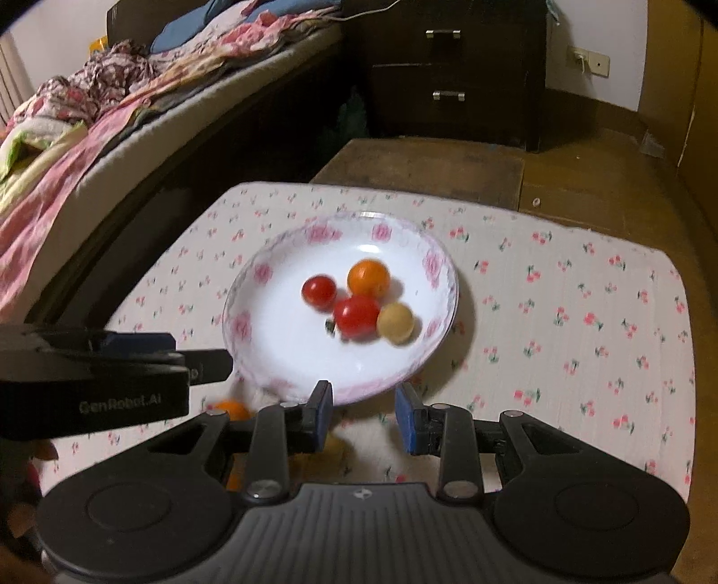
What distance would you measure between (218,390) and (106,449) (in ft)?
0.47

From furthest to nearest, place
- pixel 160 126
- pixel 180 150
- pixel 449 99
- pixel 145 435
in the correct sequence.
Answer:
pixel 449 99 > pixel 180 150 > pixel 160 126 > pixel 145 435

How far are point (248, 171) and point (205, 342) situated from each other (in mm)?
407

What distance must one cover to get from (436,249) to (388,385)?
0.400 ft

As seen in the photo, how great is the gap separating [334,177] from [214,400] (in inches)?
12.89

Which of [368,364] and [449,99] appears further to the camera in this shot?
[449,99]

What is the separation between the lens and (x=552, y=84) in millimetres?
895

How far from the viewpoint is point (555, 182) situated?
75.2 cm

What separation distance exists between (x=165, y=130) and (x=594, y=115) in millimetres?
1392

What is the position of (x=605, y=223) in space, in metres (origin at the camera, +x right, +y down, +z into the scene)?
(0.596, -0.217, 0.641)

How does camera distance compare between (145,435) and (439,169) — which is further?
(439,169)

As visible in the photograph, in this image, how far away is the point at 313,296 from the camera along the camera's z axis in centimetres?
26.4

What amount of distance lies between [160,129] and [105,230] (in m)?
0.16

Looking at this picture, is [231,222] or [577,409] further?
[231,222]

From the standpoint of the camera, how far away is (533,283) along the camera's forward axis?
261 mm

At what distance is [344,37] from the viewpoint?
0.73m

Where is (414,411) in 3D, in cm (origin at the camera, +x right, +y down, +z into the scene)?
(1.7, 3.2, 10.5)

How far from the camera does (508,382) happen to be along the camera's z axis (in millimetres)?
217

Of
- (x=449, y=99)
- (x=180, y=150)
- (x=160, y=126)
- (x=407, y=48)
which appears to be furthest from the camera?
(x=449, y=99)

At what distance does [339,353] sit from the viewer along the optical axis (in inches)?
9.90

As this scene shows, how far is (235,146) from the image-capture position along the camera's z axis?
512mm

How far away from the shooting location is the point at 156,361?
4.81 inches

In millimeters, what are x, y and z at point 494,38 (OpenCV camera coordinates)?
(346, -712, 599)
